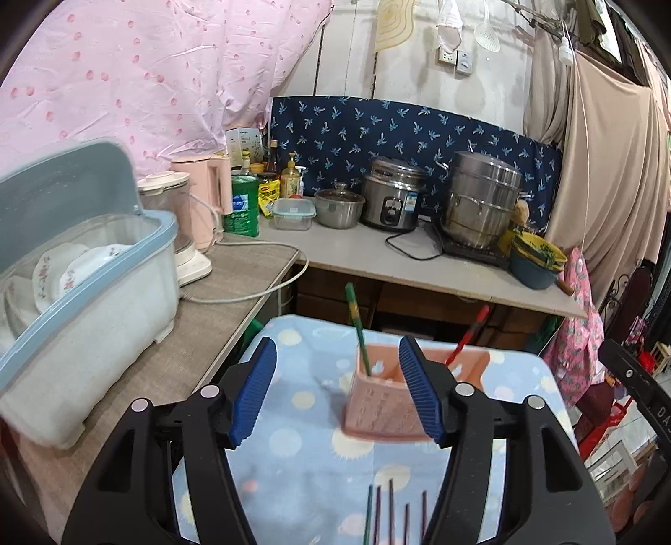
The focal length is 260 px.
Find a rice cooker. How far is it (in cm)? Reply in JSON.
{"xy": [392, 190], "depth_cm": 86.8}
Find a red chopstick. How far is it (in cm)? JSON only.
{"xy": [485, 309], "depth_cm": 29.0}
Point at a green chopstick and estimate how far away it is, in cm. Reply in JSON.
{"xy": [367, 364], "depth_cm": 29.5}
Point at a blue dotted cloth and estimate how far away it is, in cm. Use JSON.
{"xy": [304, 477], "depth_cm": 25.8}
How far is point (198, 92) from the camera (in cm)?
55.6
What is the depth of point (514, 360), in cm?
46.6
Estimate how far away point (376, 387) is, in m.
0.262
